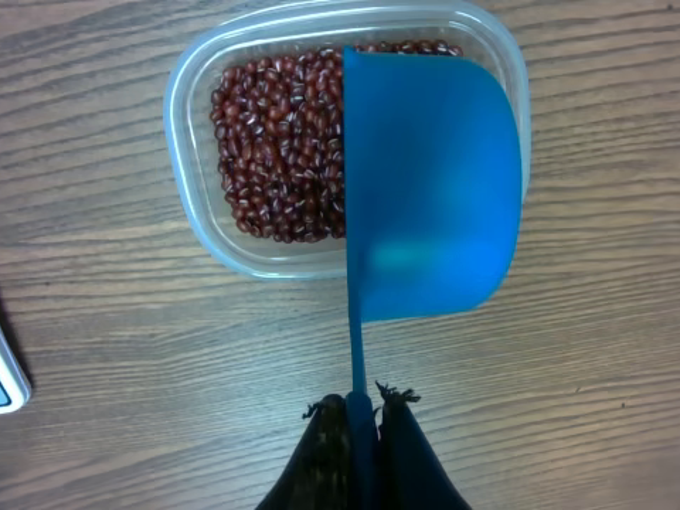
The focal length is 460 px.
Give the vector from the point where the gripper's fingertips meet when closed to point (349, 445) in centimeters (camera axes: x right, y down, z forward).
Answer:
(-0.6, -0.5, -2.4)

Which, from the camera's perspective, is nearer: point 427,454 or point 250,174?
point 427,454

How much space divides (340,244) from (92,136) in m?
0.156

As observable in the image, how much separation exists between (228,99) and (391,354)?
0.642 feet

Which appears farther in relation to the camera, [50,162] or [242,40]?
[50,162]

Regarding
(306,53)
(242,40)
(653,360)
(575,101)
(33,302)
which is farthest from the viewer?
(653,360)

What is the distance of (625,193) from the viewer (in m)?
0.285

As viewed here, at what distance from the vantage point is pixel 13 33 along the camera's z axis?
253 mm

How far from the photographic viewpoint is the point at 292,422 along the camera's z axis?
0.337m

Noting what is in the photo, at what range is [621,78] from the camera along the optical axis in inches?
10.33

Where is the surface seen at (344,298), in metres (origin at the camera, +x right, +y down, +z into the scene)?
(0.004, 0.029, 0.306)

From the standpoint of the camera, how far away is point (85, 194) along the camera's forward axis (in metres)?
0.281

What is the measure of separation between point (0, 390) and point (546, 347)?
0.362 metres

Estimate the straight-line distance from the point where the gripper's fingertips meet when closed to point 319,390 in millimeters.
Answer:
242

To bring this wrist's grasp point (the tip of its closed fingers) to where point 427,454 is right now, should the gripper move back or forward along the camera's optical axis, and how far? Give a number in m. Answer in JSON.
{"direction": "back", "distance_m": 0.027}

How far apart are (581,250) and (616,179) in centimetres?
5.1

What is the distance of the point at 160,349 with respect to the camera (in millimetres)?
315

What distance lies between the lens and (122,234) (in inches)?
11.37

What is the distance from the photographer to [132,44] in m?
0.255

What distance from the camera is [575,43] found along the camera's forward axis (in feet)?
0.839

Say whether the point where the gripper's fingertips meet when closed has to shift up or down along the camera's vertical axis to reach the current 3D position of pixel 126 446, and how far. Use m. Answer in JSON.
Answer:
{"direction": "down", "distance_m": 0.103}

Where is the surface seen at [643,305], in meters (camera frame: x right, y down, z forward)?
(0.219, 0.036, 0.313)

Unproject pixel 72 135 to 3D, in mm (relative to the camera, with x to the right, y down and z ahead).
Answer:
(-150, -68, 270)

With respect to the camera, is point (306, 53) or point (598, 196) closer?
point (306, 53)

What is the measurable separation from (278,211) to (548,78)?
17.8 cm

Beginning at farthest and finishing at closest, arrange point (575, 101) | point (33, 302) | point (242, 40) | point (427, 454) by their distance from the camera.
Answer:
point (33, 302) > point (575, 101) > point (242, 40) > point (427, 454)

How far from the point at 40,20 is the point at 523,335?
34.5 cm
